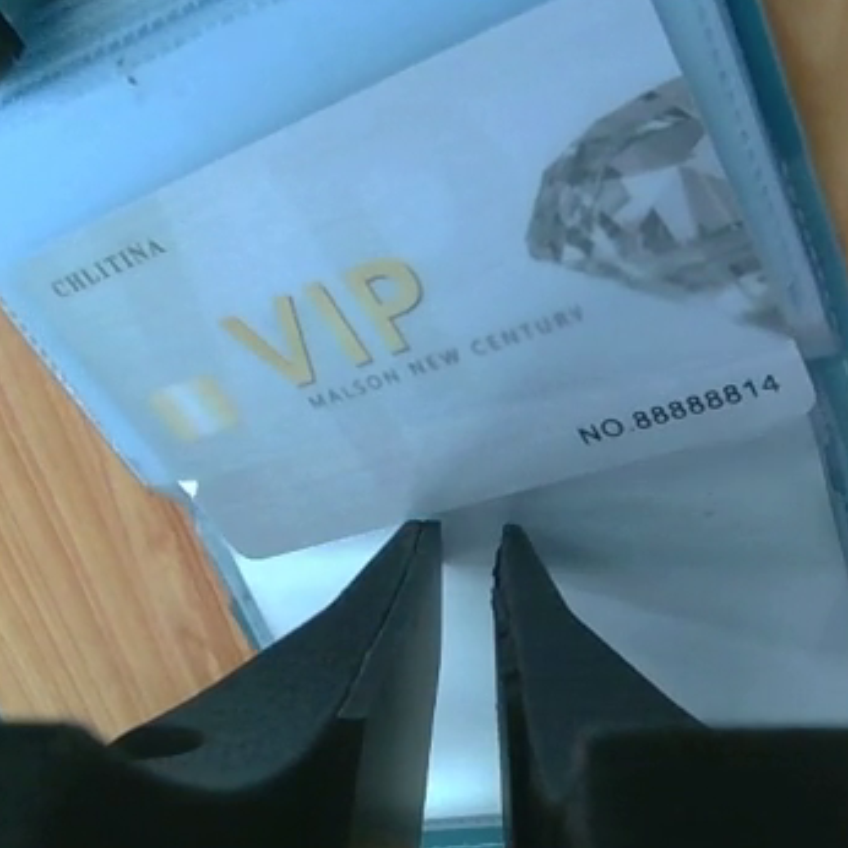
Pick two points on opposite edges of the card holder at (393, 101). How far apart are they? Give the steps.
True size ≈ 9.6 cm
Edge pixels: (90, 413), (814, 184)
Apparent size = √((814 − 90)² + (413 − 184)²) = 759 px
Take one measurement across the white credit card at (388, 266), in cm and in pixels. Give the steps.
True size ≈ 5.1 cm
Edge pixels: (320, 114), (492, 496)
Apparent size = √((492 − 320)² + (496 − 114)²) = 419 px
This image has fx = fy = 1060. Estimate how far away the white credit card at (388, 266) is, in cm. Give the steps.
Depth = focal length × true size / apparent size = 1060 × 5.1 / 419 = 12.9 cm
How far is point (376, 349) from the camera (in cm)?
12.7
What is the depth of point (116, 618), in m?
0.185
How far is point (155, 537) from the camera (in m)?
0.174
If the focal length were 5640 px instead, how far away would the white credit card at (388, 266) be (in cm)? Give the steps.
Depth = focal length × true size / apparent size = 5640 × 5.1 / 419 = 68.6 cm
